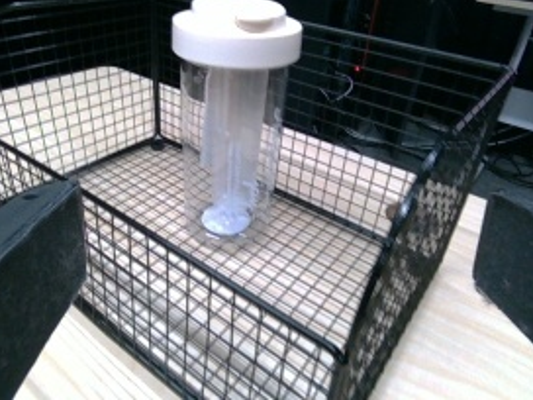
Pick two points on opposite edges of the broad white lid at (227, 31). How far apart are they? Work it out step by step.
Real size ≈ 8.0 cm
Endpoints: (173, 31), (300, 31)
Size in the image = 300 - 173 = 127 px
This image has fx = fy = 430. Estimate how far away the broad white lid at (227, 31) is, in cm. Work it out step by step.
Depth = focal length · real size / size in the image = 430 · 8.0 / 127 = 27.1 cm
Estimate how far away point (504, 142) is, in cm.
203.3
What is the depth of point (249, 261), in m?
0.330
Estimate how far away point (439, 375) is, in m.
0.261
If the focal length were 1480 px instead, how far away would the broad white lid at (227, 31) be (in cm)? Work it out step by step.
Depth = focal length · real size / size in the image = 1480 · 8.0 / 127 = 93.2 cm
